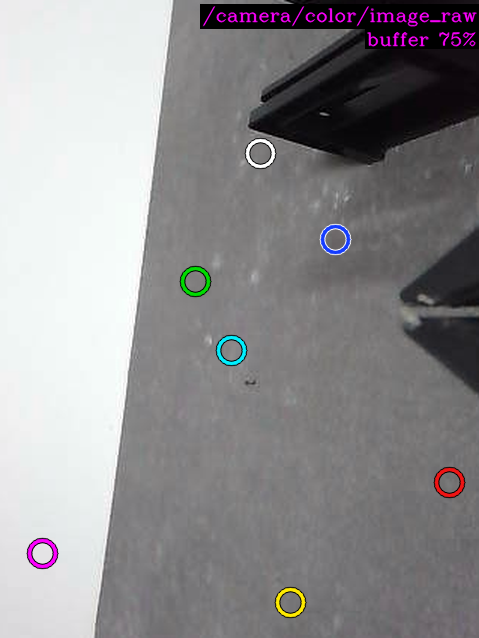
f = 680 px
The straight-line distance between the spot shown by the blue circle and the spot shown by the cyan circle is 14.6 cm.
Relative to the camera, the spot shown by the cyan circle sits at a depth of 51.9 cm.
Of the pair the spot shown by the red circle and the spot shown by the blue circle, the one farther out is the spot shown by the blue circle.
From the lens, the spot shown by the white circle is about 52.0 cm away.
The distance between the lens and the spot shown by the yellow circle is 40.2 cm.
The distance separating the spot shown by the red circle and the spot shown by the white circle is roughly 30.5 cm.
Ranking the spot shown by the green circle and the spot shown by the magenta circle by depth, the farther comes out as the spot shown by the magenta circle.
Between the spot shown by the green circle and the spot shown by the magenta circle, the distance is 33.3 cm.
